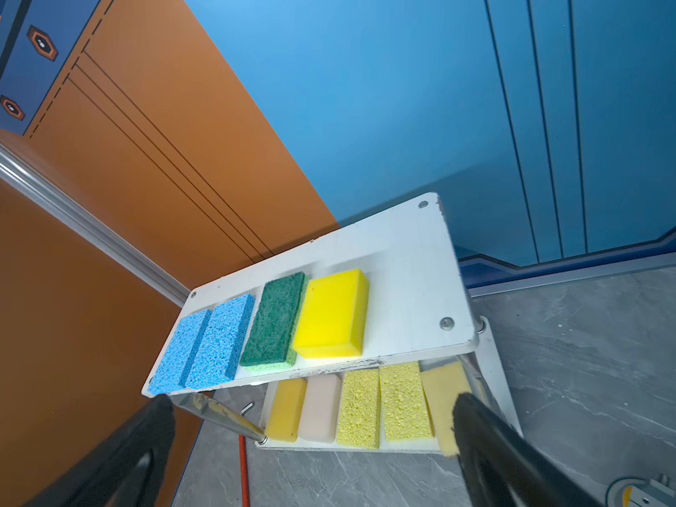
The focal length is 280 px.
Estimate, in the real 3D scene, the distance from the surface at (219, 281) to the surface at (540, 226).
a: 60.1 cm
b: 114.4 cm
a: 60.1 cm
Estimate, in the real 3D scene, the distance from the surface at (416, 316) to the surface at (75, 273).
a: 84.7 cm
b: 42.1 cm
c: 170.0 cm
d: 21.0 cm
a: 84.7 cm
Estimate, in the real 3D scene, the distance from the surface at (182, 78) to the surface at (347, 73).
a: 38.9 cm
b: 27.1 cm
b: 27.1 cm
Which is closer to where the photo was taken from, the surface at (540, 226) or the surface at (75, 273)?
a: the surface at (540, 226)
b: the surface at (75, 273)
a: the surface at (540, 226)
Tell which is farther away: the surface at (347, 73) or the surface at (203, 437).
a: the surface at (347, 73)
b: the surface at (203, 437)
b: the surface at (203, 437)
